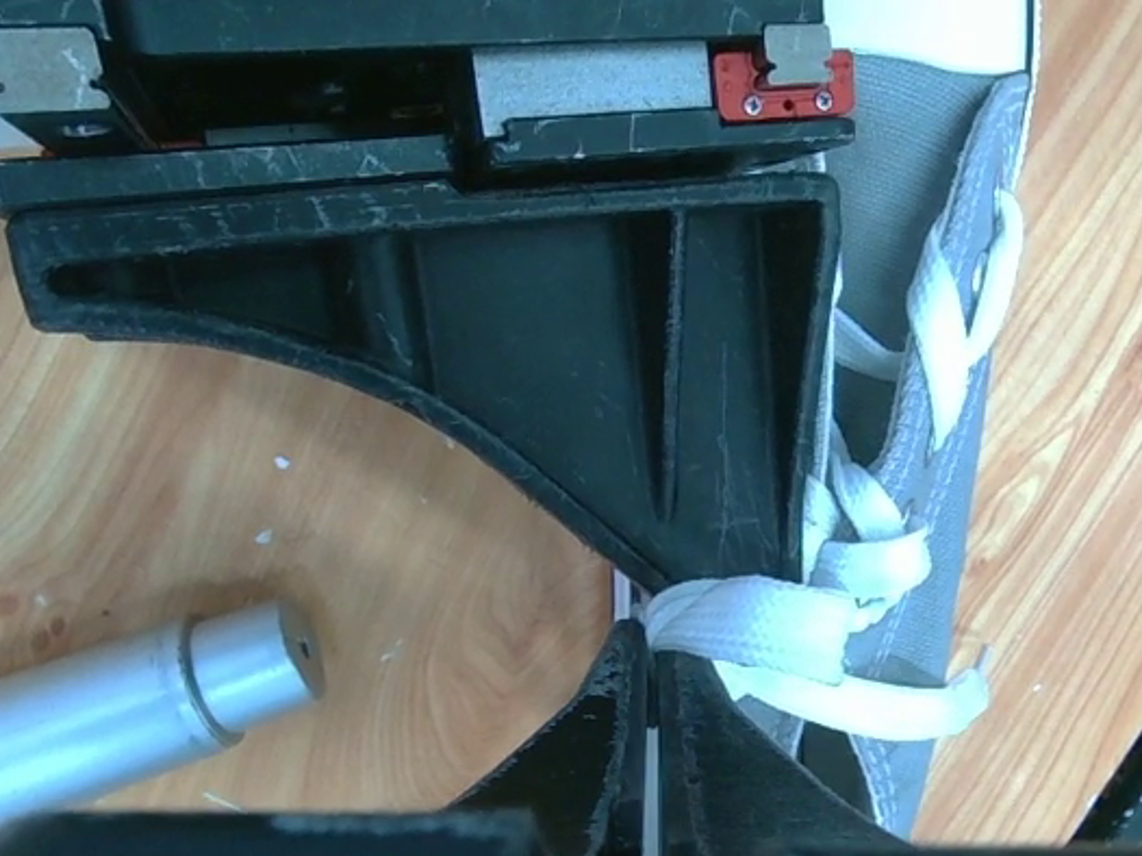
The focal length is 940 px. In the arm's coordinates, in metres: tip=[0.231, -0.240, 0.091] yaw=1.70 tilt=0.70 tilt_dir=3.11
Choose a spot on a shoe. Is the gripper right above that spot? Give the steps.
Shoe: pixel (828, 650)
Going straight down, the gripper lands at: (609, 534)
Error right in the image ≈ 0.023 m
Error up in the image ≈ 0.004 m
Image right, in the arm's axes = (cos(yaw), sin(yaw)) = (cos(1.70), sin(1.70)) = (-0.129, 0.992)
Image up, in the arm's axes = (-sin(yaw), cos(yaw)) = (-0.992, -0.129)
Move = error right × image right + error up × image up = 0.023 × (-0.129, 0.992) + 0.004 × (-0.992, -0.129) = (-0.007, 0.022) m
Target = tip + move = (0.231, -0.240) + (-0.007, 0.022) = (0.224, -0.218) m
Distance to move = √((-0.007)² + 0.022²) = 0.023 m
Lined up (within 0.02 m)? 0.023 ≥ 0.02, so no
